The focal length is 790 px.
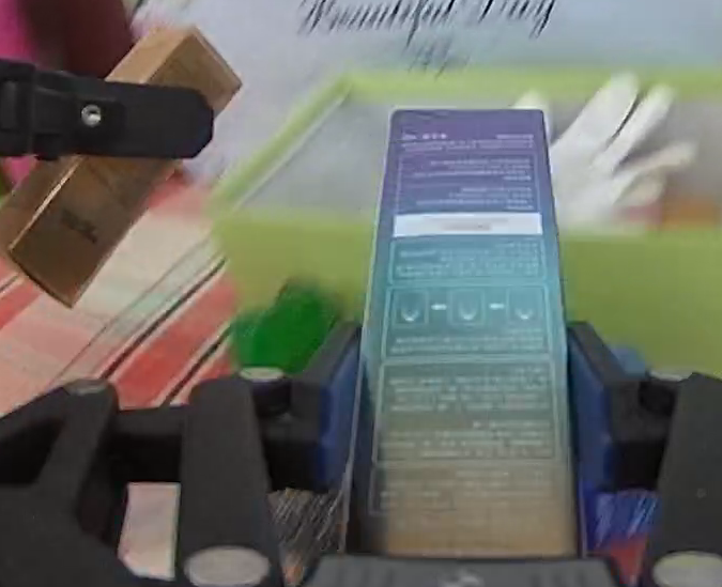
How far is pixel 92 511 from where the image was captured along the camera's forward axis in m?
0.076

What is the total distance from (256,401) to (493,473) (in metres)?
0.041

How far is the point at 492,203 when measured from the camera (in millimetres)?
153

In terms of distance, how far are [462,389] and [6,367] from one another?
41.3 centimetres

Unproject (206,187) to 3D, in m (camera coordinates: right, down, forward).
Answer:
(-0.122, -0.081, 0.617)

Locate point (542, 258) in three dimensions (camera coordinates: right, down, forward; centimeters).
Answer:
(3.3, -0.6, 14.2)

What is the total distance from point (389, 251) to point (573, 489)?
0.057m

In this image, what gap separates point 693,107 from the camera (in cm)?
40.0

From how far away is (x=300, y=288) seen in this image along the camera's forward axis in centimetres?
38.9

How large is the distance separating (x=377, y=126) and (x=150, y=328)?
19.1 centimetres

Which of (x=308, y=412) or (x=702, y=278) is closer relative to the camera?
(x=308, y=412)

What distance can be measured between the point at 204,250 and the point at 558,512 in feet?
1.455

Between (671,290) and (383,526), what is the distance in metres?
0.224

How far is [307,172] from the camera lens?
45.8cm

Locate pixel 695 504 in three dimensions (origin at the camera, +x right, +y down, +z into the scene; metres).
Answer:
(0.030, 0.021, 0.069)

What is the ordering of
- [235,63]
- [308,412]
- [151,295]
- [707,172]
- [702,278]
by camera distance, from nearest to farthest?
[308,412] < [702,278] < [707,172] < [151,295] < [235,63]

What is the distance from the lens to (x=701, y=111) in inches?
15.71

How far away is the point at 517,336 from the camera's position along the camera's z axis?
131 millimetres

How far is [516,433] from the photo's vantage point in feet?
0.392

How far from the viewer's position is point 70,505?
7.1 cm

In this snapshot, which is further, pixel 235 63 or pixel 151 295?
pixel 235 63

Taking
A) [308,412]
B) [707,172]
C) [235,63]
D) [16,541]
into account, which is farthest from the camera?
[235,63]

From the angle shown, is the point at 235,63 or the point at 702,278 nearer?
the point at 702,278
